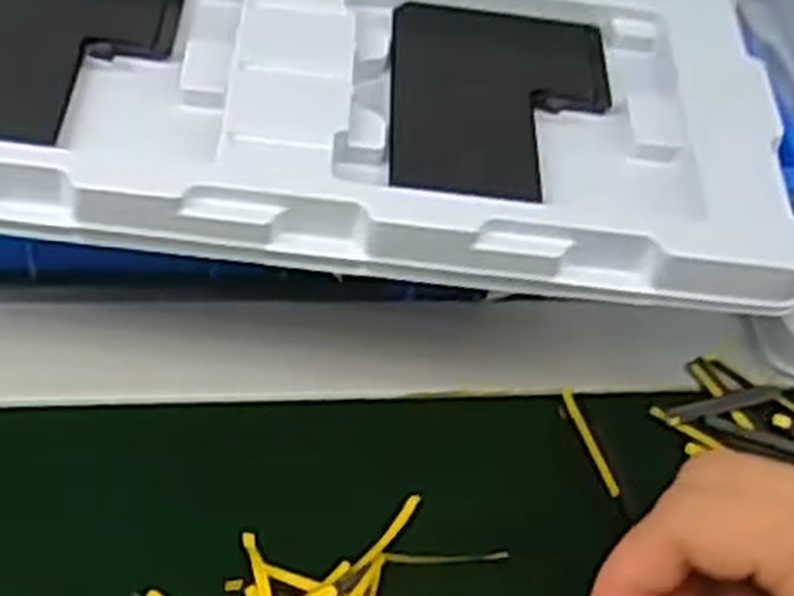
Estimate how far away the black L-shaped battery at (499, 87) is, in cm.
32.2
